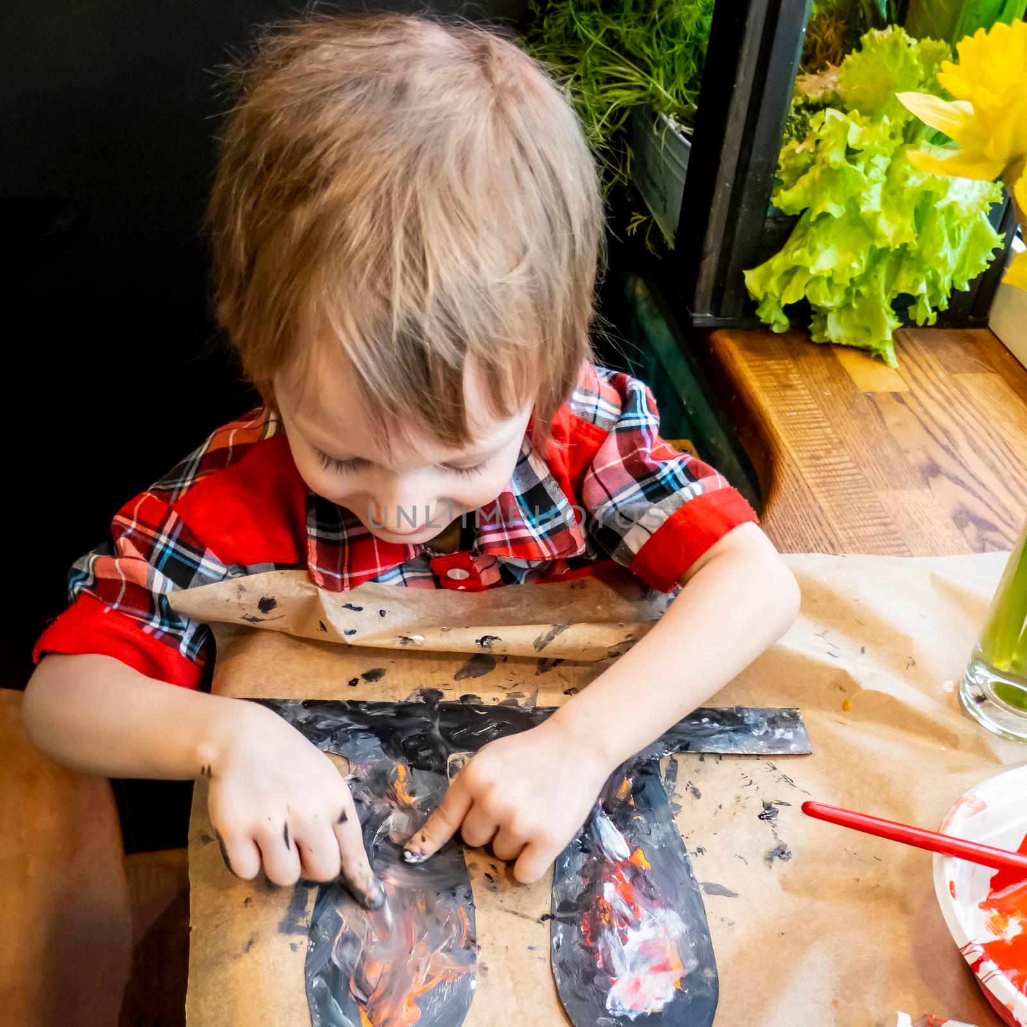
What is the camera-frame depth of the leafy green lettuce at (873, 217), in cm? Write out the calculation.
Opposite edges: (933, 40), (850, 345)
Physical span parallel to the image plane ≈ 34.5 cm
Apparent span = sqrt((933 - 850)^2 + (345 - 40)^2) = 316 px
Focal length ≈ 920 px
Depth = focal length * physical span / apparent span = 920 * 34.5 / 316 = 100.4 cm
